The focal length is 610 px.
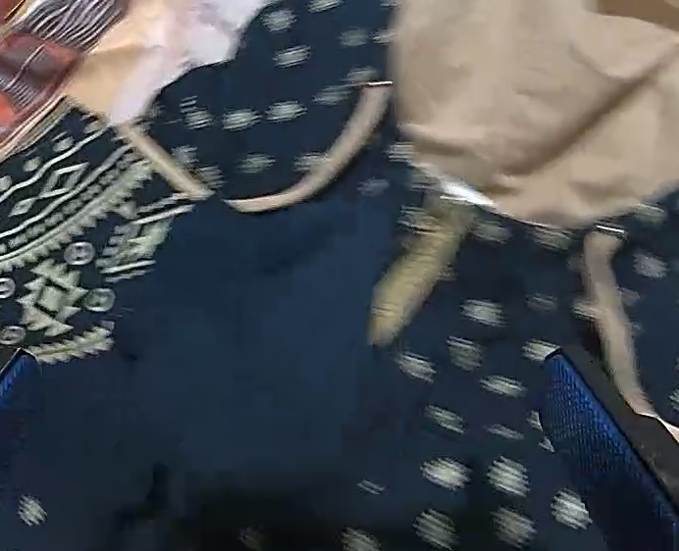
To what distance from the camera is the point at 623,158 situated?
0.244m

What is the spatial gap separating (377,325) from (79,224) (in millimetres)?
151

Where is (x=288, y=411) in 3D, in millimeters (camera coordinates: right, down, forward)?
(-18, 52, 224)

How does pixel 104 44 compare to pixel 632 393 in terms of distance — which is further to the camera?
pixel 104 44

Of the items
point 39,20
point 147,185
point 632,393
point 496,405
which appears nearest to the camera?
point 632,393

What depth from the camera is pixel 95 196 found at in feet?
0.899

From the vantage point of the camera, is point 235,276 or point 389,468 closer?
point 389,468

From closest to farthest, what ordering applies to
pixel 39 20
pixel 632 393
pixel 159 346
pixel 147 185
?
pixel 632 393
pixel 159 346
pixel 147 185
pixel 39 20

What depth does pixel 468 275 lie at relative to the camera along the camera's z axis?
9.10 inches

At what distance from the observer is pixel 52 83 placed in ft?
1.041

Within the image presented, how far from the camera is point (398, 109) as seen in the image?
258 mm

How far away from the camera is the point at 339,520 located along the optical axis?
0.658 ft

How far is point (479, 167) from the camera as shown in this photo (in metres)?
0.242

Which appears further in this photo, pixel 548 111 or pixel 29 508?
pixel 548 111

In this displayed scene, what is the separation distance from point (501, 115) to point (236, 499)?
0.600 ft

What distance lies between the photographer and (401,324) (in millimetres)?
234

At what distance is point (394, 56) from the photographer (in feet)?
0.854

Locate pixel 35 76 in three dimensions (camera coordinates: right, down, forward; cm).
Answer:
(-18.4, -11.6, 31.6)

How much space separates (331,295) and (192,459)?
0.085 m

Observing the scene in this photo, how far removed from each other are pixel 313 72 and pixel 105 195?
116 millimetres

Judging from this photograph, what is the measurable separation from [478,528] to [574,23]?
19.8 cm

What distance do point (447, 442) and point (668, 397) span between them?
83 millimetres

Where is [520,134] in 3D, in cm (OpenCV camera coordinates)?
(7.5, -5.5, 23.5)
